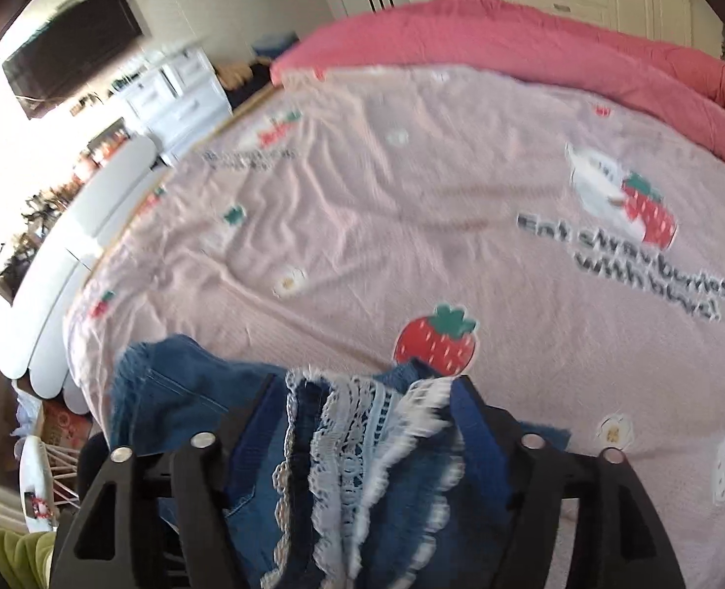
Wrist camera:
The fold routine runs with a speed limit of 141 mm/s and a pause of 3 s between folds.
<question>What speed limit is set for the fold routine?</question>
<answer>141 mm/s</answer>
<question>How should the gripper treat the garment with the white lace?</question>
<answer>Grip it gently and avoid snagging the lace</answer>
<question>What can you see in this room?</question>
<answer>A bed with a printed sheet, a rolled pink cover, denim clothing with lace trim, a white chest of drawers and a dark wall screen.</answer>
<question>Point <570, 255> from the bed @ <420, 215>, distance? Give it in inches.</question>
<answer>Measured in 3D, the distance from point <570, 255> to the bed @ <420, 215> is 5.8 in.</answer>
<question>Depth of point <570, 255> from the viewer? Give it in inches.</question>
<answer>From the lens, point <570, 255> is about 8.5 in away.</answer>
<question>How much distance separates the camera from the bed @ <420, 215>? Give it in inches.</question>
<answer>The distance between the camera and the bed @ <420, 215> comes out to 11.1 in.</answer>
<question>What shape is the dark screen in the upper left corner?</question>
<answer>A flat rectangle</answer>
